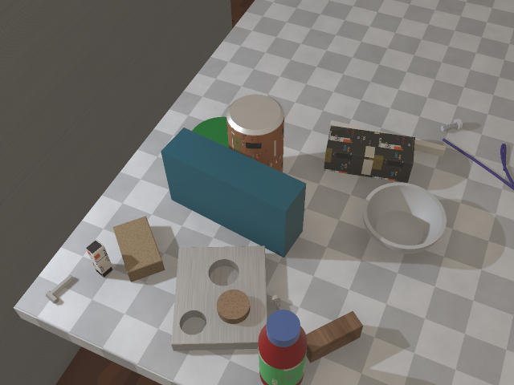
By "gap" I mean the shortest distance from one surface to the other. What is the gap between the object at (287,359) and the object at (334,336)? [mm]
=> About 8 mm.
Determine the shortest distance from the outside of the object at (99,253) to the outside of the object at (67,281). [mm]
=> About 26 mm.
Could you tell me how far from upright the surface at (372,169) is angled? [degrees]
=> About 0 degrees.
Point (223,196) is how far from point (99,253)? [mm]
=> About 151 mm.
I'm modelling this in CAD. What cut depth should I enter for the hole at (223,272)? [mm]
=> About 15 mm.
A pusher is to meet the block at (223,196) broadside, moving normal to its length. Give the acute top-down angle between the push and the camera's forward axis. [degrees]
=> About 32 degrees.
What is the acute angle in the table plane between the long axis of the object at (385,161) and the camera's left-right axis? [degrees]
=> About 12 degrees.
